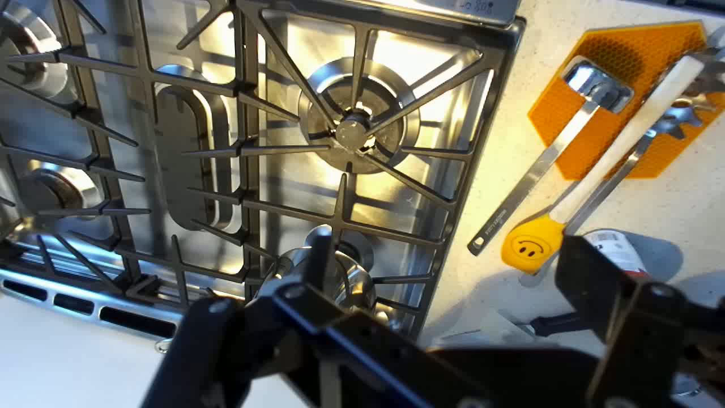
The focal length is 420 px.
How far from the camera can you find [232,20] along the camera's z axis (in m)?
0.48

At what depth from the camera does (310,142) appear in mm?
526

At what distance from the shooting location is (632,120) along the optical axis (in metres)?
0.41

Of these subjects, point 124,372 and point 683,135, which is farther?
point 124,372

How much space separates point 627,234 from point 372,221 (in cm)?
33.5

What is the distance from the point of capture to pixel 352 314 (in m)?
0.10

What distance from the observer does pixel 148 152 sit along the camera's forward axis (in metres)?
0.59

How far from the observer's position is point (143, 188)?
628 mm

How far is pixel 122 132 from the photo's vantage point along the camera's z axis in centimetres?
58.1

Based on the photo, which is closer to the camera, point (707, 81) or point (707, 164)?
point (707, 81)

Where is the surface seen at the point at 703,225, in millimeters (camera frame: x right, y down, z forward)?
(410, 25, 506)

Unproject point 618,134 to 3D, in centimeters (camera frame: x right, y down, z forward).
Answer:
(26.3, -7.5, 43.3)

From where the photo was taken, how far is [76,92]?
534mm

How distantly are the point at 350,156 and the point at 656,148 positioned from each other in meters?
0.34

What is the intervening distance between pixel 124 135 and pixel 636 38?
1.936 feet

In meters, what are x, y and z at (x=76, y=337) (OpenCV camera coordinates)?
(-0.500, 0.229, 0.721)

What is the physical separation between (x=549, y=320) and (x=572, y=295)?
53.3cm

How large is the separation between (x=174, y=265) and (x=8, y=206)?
31.6 centimetres

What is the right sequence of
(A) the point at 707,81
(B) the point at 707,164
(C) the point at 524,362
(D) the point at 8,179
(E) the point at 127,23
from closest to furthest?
(C) the point at 524,362, (A) the point at 707,81, (B) the point at 707,164, (E) the point at 127,23, (D) the point at 8,179

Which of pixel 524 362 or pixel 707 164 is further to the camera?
pixel 707 164

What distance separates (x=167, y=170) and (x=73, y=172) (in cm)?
16.1

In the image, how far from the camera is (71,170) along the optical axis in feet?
2.06

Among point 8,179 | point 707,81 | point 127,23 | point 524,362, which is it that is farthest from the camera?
point 8,179
